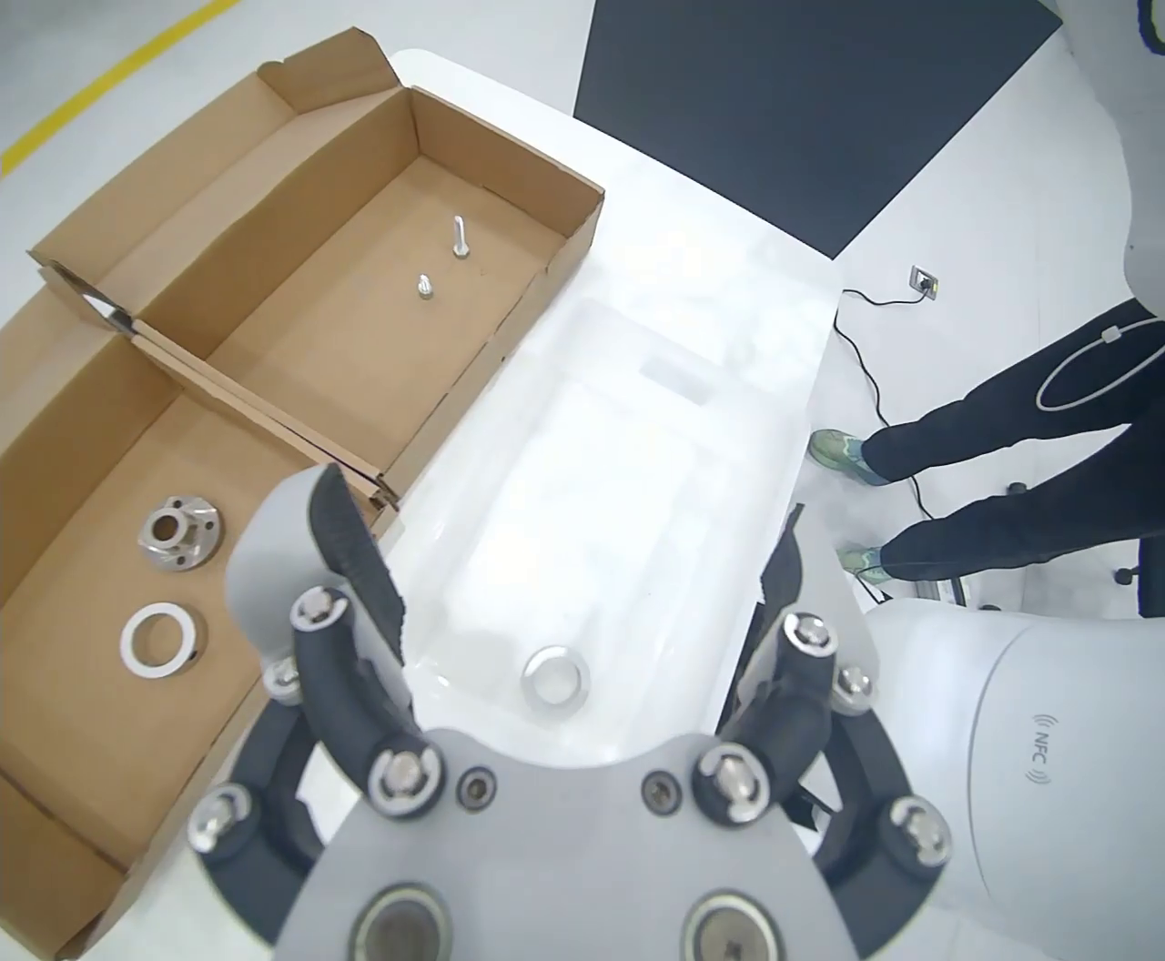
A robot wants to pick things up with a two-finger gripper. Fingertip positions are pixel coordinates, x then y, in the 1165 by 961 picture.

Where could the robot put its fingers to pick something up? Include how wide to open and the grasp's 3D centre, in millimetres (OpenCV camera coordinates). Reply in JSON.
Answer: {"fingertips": [[164, 693], [171, 590]], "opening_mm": 70, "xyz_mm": [-278, 107, 285]}

